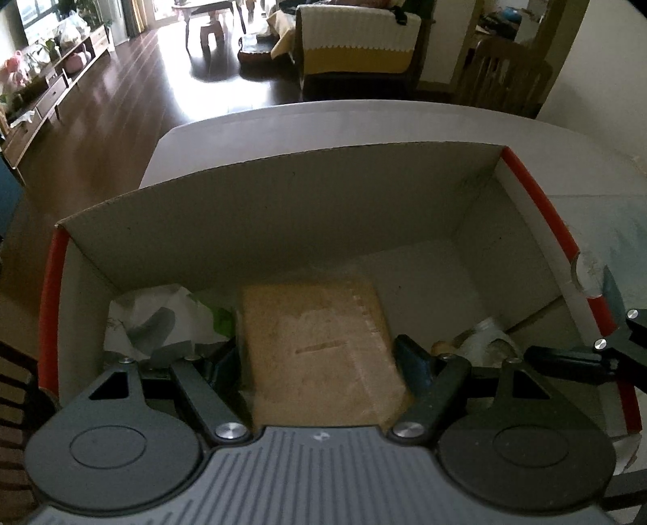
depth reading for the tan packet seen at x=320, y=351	13.9 cm
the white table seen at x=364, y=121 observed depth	33.4 cm
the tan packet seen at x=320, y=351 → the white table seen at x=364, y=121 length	29.8 cm
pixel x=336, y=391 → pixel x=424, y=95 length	211.8 cm
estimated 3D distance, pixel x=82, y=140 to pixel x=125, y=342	220.7 cm
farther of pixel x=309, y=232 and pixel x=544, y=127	pixel x=544, y=127
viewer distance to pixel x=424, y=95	170.4 cm
